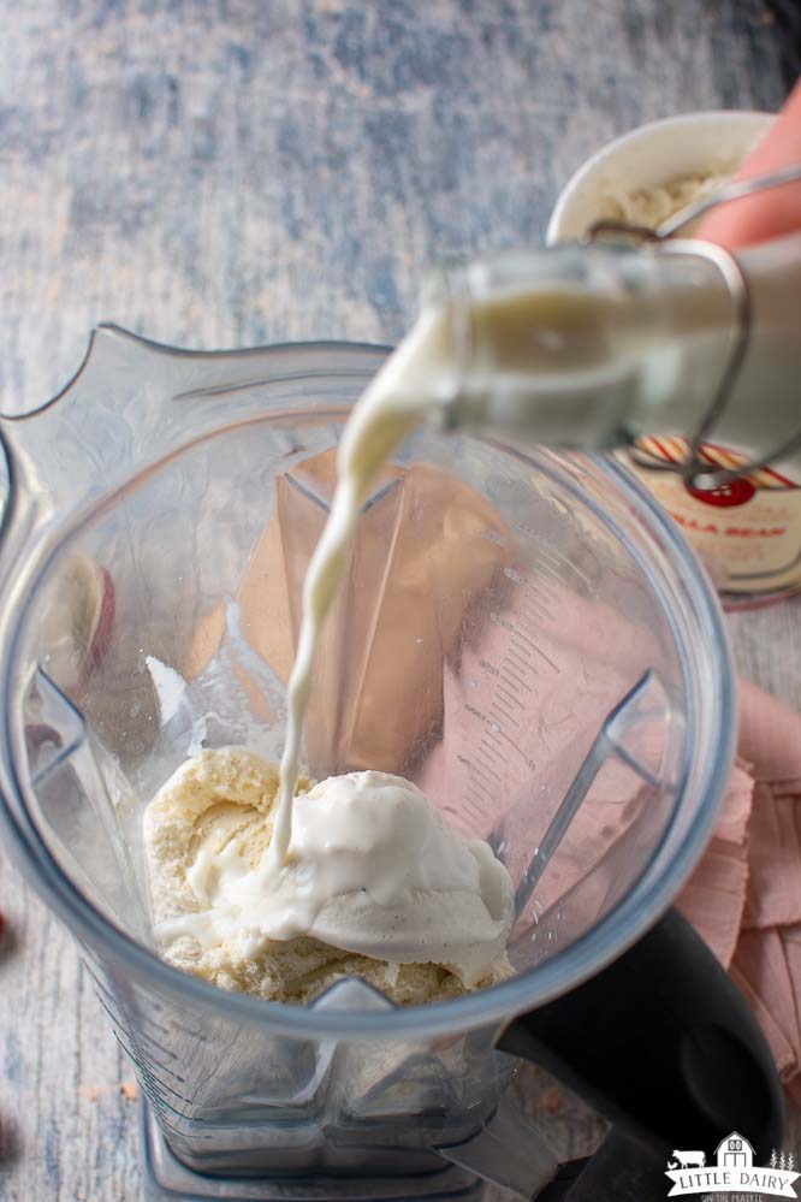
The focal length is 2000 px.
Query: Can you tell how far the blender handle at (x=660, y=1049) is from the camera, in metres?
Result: 0.553 metres.
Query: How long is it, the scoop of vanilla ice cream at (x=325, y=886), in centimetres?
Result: 11.1 centimetres.
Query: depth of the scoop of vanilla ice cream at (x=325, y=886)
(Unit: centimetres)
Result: 58.5 centimetres.
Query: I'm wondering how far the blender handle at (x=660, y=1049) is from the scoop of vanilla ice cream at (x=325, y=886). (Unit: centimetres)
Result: 10.7 centimetres.
